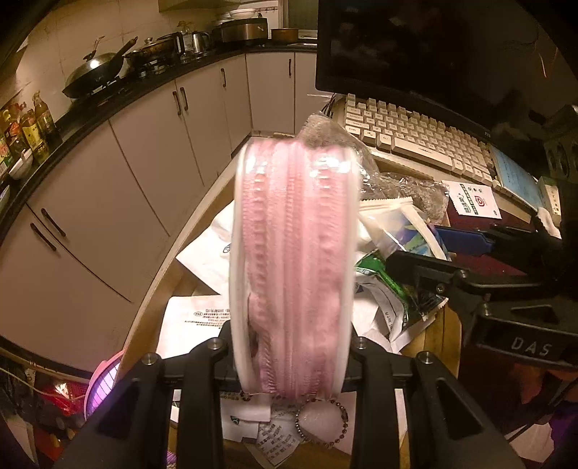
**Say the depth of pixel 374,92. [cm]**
30.3cm

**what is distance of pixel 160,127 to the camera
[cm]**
73.0cm

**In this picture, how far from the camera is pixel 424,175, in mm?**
209mm

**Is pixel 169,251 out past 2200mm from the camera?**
No

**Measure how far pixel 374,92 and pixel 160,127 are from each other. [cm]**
83.9cm

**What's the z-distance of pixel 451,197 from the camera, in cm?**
24.3cm

